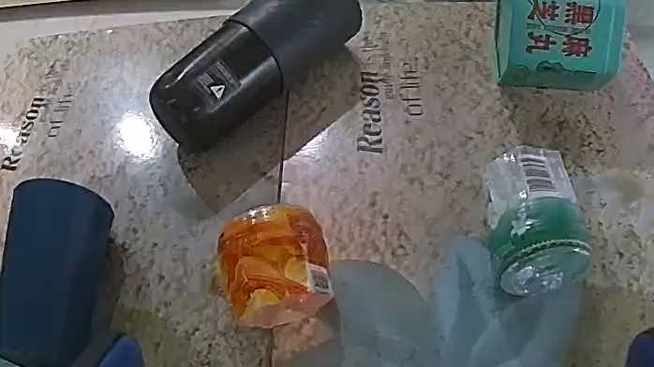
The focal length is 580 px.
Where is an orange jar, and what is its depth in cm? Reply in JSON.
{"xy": [270, 253], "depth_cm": 31.1}
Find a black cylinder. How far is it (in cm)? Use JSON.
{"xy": [306, 16], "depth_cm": 43.2}
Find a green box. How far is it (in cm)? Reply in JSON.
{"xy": [561, 11], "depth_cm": 40.1}
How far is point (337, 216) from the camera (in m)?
0.397
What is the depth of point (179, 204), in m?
0.401
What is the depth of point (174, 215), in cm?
39.5
